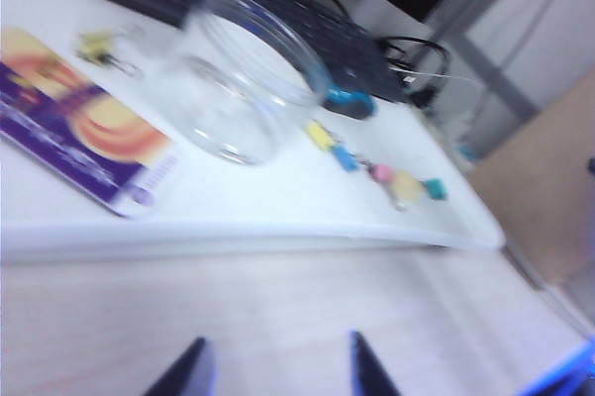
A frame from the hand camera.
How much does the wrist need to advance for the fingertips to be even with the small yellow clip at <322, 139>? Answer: Around 0.291 m forward.
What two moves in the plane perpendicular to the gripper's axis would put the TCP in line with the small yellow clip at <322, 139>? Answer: It's 0.004 m right and 0.089 m down.
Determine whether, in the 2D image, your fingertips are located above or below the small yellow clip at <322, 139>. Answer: In the 2D image, the fingertips are below the small yellow clip at <322, 139>.
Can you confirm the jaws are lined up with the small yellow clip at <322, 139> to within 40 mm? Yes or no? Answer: No
